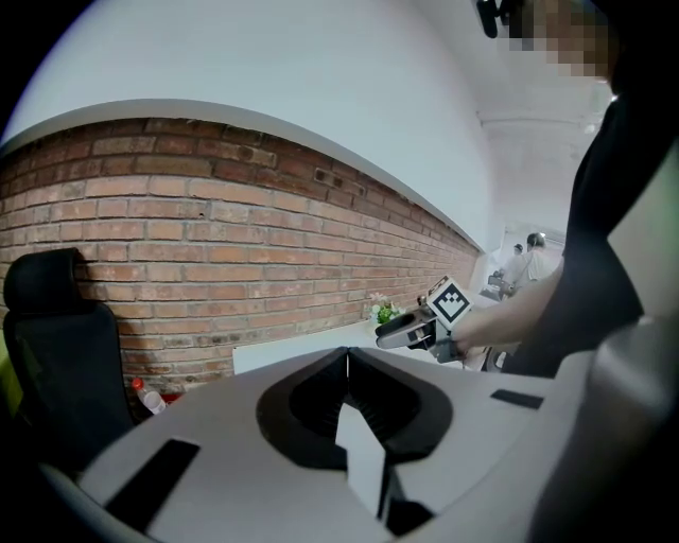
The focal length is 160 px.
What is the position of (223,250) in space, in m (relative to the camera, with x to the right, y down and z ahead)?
(-0.343, -0.058, 0.401)

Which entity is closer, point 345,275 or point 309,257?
point 309,257

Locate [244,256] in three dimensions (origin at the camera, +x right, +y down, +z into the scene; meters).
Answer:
(-0.295, -0.044, 0.441)

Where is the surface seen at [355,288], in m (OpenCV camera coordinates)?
(0.066, 0.087, 0.758)

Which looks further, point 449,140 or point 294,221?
point 449,140

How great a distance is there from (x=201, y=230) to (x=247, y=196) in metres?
0.163

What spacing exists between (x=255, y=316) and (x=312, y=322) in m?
0.241

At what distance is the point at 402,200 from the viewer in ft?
2.576

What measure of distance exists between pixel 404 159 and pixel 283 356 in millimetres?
857

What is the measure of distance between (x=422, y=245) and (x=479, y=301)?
130.8 cm

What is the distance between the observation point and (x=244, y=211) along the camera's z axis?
16.02 inches

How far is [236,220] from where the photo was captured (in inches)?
15.74

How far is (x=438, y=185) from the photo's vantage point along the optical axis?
28.26 inches

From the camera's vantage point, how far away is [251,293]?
0.482 m

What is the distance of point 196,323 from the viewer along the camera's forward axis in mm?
391

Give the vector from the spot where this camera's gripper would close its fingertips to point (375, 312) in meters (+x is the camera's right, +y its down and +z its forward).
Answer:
(0.133, 0.125, 0.555)

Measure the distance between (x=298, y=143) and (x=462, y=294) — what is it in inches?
23.62

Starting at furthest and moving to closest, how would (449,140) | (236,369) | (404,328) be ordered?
(449,140), (236,369), (404,328)

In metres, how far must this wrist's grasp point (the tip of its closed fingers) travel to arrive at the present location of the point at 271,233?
0.461

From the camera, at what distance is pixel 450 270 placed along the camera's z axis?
1569 mm

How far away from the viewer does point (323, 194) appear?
53.2 cm

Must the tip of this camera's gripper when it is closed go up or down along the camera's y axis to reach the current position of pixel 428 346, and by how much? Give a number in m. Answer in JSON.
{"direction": "down", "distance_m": 0.096}

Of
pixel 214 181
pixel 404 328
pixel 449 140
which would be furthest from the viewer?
pixel 449 140

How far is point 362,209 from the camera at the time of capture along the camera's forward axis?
0.651m

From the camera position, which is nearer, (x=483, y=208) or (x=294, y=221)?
(x=294, y=221)

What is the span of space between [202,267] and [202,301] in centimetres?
10.7

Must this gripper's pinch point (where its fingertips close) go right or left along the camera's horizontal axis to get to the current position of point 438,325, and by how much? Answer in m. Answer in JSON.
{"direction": "right", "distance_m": 0.161}
